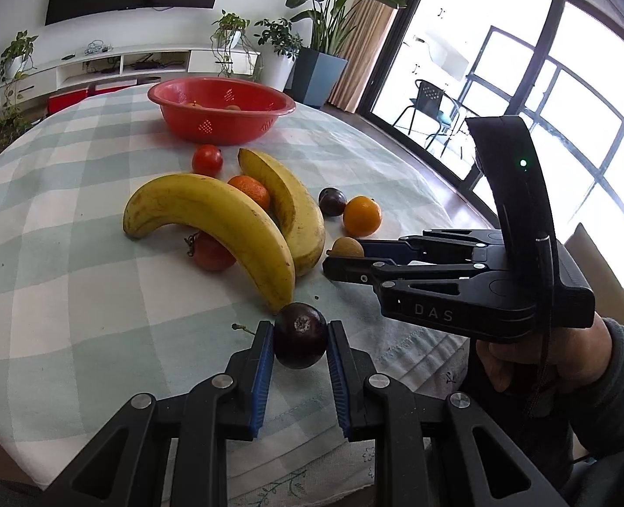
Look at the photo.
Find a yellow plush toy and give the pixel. I can't find the yellow plush toy in this picture.
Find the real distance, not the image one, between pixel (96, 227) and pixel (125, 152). 12.9 cm
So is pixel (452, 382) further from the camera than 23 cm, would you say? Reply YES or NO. NO
